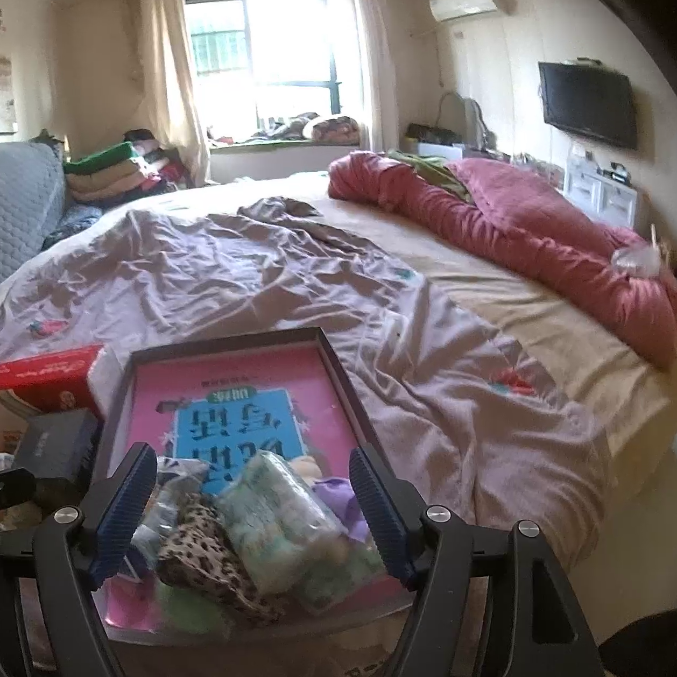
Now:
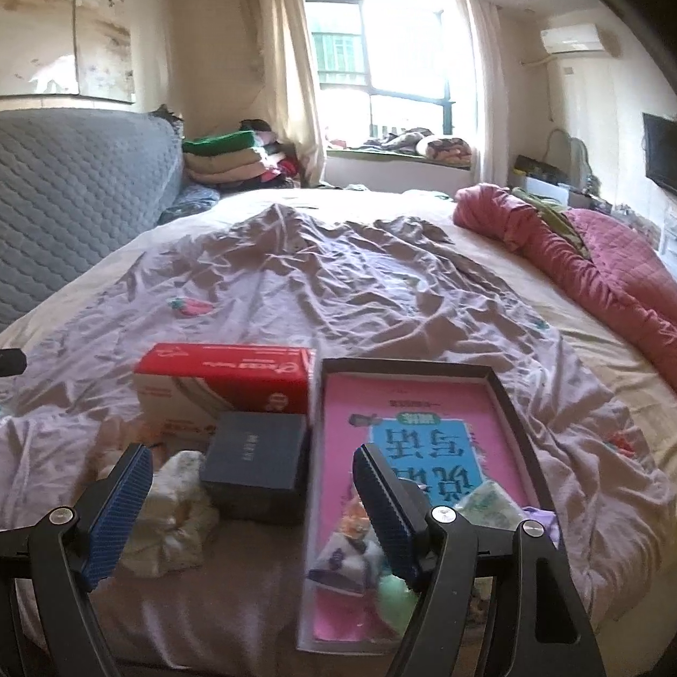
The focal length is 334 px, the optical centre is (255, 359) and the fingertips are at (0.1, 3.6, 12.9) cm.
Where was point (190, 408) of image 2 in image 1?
[13, 418]
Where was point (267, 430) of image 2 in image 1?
[57, 427]
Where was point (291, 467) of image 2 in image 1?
[67, 457]
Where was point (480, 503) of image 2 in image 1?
[250, 478]
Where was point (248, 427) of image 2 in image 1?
[44, 427]
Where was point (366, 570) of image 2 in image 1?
[140, 555]
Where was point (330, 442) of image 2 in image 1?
[135, 431]
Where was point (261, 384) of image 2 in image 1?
[54, 385]
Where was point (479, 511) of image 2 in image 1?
[249, 488]
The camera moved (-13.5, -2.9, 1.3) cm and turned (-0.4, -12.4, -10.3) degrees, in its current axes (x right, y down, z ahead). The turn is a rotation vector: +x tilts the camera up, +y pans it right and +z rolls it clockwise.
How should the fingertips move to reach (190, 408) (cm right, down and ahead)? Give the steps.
Same point in image 1: (13, 418)
Lens distortion: too large to triangulate
Depth ≈ 31.8 cm
Right of the camera = (x - centre x) * depth / focal length = (190 - 255) * 31.8 / 334 = -6.2 cm
Down from the camera = (y - centre y) * depth / focal length = (408 - 359) * 31.8 / 334 = 4.7 cm
Offset = (right, down, depth) - fingertips = (-6.2, 4.7, 31.8) - (0.1, 3.6, 12.9) = (-6.3, 1.1, 18.9) cm
Would closing now pinch that exact spot? no
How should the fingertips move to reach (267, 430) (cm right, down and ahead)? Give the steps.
Same point in image 1: (57, 427)
Lens distortion: too large to triangulate
Depth ≈ 27.3 cm
Right of the camera = (x - centre x) * depth / focal length = (267 - 255) * 27.3 / 334 = 1.0 cm
Down from the camera = (y - centre y) * depth / focal length = (430 - 359) * 27.3 / 334 = 5.8 cm
Offset = (right, down, depth) - fingertips = (1.0, 5.8, 27.3) - (0.1, 3.6, 12.9) = (0.9, 2.2, 14.4) cm
Would closing now pinch that exact spot? no
